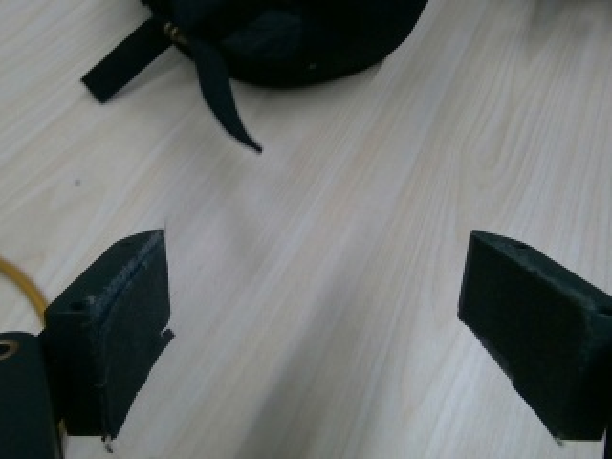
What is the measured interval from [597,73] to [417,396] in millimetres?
243

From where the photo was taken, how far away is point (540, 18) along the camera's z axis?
30.1 cm

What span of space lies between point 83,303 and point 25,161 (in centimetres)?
18.2

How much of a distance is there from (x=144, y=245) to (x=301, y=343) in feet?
0.33

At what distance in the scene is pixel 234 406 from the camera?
0.515 ft

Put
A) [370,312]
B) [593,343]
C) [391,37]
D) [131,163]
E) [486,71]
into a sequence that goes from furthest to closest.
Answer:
[486,71] > [391,37] > [131,163] > [370,312] > [593,343]

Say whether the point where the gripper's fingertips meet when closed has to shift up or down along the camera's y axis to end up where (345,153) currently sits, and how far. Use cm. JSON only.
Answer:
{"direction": "up", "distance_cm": 4.8}

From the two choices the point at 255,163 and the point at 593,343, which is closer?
the point at 593,343

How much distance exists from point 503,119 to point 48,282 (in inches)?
9.97

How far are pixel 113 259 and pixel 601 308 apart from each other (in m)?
0.09

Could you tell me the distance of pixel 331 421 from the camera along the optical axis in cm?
15.8

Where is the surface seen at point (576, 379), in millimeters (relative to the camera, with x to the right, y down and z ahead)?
(44, 25, 71)

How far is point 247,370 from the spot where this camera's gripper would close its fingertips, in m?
0.07

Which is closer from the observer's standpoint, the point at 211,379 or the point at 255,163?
the point at 211,379

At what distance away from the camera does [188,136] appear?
0.22 m

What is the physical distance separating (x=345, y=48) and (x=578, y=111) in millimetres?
144

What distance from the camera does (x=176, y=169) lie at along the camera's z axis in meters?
0.21

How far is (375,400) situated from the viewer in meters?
0.16

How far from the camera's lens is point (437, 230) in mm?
205

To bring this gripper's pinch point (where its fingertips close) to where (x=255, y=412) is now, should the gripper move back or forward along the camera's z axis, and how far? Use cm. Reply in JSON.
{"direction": "forward", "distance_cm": 4.3}

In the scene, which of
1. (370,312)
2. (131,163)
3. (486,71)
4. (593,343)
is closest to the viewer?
(593,343)

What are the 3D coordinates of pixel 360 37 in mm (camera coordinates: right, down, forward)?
(30, -106, 232)

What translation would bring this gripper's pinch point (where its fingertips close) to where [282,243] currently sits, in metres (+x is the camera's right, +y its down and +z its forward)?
(-0.014, -0.001, 0.080)

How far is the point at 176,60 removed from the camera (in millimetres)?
251

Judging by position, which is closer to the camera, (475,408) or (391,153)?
(475,408)

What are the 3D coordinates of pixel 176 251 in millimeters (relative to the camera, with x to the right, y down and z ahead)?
(-59, 10, 187)

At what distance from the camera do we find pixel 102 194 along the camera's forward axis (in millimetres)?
198
